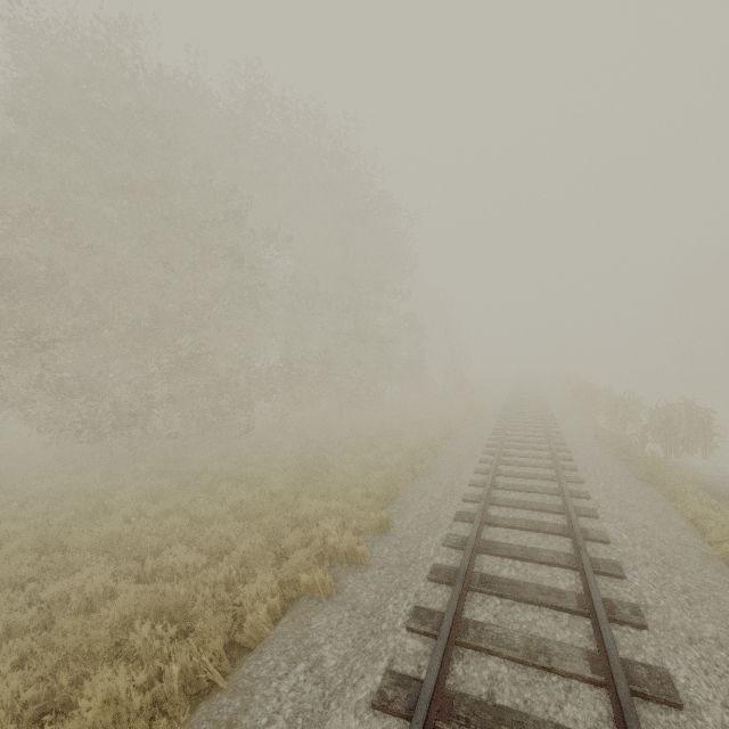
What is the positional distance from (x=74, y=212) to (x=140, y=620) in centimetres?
1344

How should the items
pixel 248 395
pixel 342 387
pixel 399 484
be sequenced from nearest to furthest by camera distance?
1. pixel 399 484
2. pixel 248 395
3. pixel 342 387

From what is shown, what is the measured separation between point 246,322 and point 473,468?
1042 centimetres

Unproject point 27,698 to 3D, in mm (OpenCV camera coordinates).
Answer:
(-3479, 3456, 3768)

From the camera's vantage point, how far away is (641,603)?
4496 millimetres

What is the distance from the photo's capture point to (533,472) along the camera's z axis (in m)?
9.58

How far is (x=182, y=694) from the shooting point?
158 inches

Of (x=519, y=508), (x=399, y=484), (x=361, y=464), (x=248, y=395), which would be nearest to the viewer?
(x=519, y=508)

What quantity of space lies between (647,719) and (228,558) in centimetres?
595

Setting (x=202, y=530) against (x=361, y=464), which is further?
(x=361, y=464)

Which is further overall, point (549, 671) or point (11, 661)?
point (11, 661)

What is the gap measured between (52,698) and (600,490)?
981cm

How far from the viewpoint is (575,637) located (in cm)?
399

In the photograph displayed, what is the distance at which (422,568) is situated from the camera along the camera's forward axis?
535cm

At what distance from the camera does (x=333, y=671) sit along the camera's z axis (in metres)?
3.82

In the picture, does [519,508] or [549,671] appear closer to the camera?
[549,671]

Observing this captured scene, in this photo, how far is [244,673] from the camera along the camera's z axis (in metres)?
3.88

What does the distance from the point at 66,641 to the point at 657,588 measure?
7471mm

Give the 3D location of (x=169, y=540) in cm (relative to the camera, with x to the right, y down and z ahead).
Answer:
(-378, 340, 705)

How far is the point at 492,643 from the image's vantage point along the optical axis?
3.87 m

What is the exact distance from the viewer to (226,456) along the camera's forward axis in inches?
533
